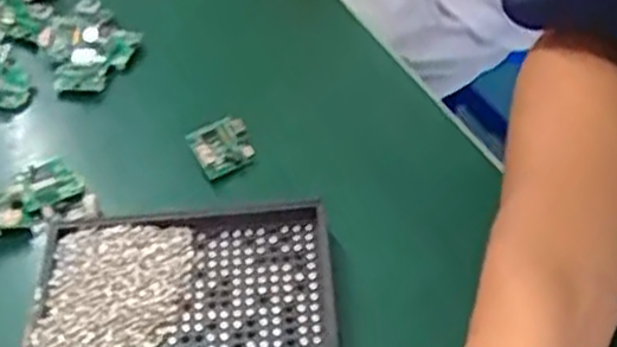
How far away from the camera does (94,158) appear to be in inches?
19.68

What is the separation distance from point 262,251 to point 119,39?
0.200m

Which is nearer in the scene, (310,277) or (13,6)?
(310,277)

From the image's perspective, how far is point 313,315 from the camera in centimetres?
40.1

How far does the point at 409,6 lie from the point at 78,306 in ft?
1.632

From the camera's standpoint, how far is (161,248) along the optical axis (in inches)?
16.87

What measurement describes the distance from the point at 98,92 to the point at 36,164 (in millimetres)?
67

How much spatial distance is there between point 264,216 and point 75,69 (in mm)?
179

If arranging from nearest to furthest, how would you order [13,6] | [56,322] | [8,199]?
[56,322], [8,199], [13,6]

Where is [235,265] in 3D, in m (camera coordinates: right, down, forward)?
(-0.035, 0.044, 0.424)

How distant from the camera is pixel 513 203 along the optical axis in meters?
0.369

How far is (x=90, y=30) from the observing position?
558 mm

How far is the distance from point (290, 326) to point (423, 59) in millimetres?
451

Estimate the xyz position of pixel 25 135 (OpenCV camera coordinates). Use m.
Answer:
(-0.164, -0.022, 0.514)

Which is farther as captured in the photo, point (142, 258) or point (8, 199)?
point (8, 199)

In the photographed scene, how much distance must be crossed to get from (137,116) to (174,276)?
0.475ft

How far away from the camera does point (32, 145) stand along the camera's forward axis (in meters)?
0.504

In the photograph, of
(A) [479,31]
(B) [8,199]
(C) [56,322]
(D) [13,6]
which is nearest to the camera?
(C) [56,322]

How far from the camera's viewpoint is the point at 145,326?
39.9 centimetres

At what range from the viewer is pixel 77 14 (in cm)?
57.0

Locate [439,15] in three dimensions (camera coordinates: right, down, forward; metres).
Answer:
(0.119, -0.142, 0.813)

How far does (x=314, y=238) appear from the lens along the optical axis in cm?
42.8
